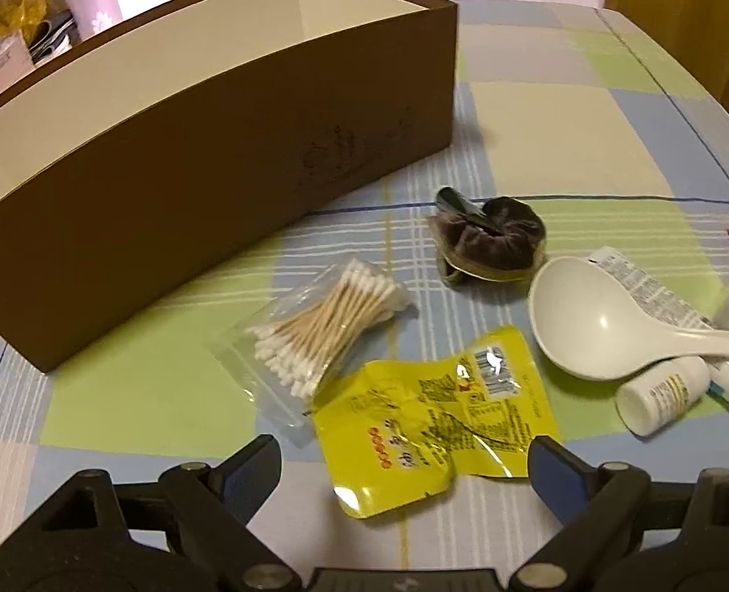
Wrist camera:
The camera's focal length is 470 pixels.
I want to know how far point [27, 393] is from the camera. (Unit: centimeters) Approximately 24.7 cm
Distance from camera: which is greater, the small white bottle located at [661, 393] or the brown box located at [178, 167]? The brown box
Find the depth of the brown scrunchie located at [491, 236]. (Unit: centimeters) Approximately 23.7 cm
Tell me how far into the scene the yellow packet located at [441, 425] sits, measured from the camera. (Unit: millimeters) Approximately 196 mm
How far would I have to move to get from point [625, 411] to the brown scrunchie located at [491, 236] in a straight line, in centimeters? Approximately 11.3 cm
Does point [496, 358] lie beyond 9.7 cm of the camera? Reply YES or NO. YES
